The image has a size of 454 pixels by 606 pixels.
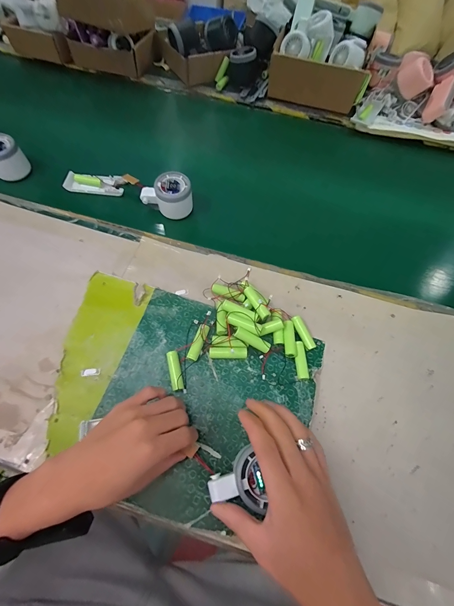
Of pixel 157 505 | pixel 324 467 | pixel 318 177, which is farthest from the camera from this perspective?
pixel 318 177

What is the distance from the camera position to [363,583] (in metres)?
0.203

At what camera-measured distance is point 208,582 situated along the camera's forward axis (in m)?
0.416

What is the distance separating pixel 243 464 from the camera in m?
0.266

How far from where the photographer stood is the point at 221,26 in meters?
0.580

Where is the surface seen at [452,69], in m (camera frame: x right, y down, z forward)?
(0.468, -0.485, 0.569)

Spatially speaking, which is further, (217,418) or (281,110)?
(281,110)

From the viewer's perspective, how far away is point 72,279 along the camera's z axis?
40.8 centimetres

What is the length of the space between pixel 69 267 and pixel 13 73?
0.775 m

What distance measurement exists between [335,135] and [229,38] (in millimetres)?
313

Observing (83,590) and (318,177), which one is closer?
(83,590)

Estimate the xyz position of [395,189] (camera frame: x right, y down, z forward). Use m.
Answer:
(0.388, -0.261, 0.632)

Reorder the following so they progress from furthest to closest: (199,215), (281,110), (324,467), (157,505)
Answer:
1. (199,215)
2. (281,110)
3. (157,505)
4. (324,467)

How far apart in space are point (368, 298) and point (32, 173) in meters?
0.626

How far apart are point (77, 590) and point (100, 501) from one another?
276 mm

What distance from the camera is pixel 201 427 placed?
0.326m

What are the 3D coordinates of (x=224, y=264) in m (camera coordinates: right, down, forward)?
(-0.005, -0.058, 0.420)

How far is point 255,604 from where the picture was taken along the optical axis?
403 millimetres

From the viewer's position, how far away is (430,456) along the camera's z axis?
324mm

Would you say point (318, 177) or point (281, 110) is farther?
point (318, 177)

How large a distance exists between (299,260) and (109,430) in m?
0.642

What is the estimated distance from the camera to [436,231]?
0.626 meters

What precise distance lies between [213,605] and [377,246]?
2.504 feet
